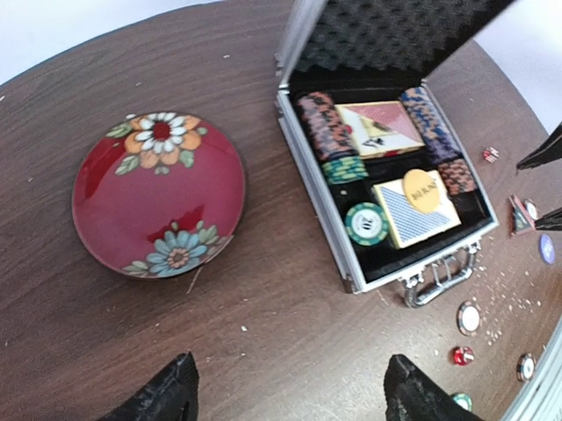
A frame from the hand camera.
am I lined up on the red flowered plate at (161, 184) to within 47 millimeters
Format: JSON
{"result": false}
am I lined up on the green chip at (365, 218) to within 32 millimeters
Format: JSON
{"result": false}
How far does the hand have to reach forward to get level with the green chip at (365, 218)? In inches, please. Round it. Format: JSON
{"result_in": 7}
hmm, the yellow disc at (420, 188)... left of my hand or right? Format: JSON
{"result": "right"}
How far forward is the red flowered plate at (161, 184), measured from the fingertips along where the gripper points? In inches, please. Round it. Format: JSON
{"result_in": 7}
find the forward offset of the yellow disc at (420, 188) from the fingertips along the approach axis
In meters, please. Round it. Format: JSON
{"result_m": 0.20}
